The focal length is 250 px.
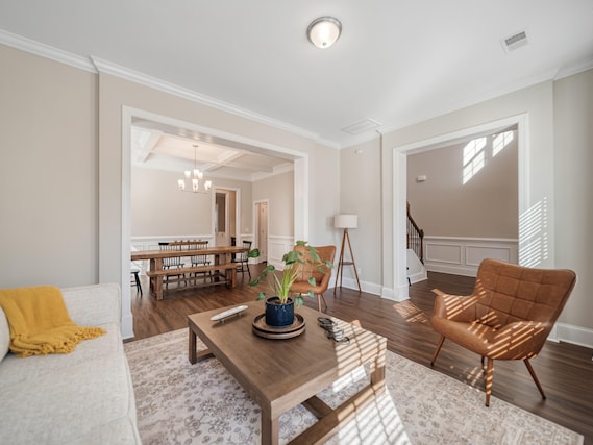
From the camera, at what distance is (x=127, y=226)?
8.45 ft

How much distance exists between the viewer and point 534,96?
276 cm

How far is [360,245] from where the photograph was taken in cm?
459

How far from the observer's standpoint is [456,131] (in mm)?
3337

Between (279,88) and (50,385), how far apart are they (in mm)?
3135

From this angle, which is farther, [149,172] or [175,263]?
[149,172]

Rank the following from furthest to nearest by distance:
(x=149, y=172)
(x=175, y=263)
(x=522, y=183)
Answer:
(x=149, y=172), (x=175, y=263), (x=522, y=183)

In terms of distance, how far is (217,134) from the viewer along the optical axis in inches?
127

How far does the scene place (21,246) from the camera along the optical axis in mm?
2154

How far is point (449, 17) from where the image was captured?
1.94 meters

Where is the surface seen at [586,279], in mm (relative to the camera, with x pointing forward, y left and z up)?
(2507, -2869, -567)

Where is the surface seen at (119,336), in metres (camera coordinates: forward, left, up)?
(1.67, 1.22, -0.78)

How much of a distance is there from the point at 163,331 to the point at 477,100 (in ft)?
15.4

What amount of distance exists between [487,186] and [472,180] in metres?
0.34

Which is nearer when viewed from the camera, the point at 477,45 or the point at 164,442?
the point at 164,442

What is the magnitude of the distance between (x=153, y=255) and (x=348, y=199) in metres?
3.56

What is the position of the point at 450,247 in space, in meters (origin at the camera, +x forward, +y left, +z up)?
(6.13, -3.77, -0.61)

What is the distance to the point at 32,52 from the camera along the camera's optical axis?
222cm

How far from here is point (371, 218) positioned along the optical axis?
4389 mm

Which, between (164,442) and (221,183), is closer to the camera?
(164,442)

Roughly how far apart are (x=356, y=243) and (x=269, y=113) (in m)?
2.72

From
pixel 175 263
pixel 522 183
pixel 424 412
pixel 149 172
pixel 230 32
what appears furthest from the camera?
pixel 149 172

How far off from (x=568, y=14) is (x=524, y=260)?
2228mm
